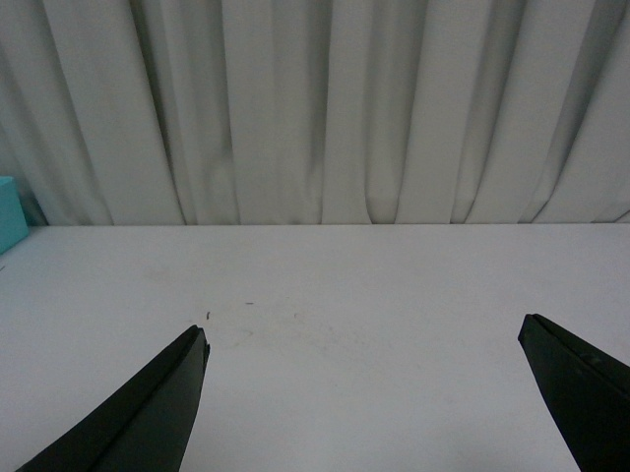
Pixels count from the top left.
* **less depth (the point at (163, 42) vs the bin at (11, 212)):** point at (163, 42)
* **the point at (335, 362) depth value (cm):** 42
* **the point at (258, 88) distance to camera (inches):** 20
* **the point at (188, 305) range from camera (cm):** 51
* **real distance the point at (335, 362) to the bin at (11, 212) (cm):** 57
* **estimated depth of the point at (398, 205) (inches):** 25
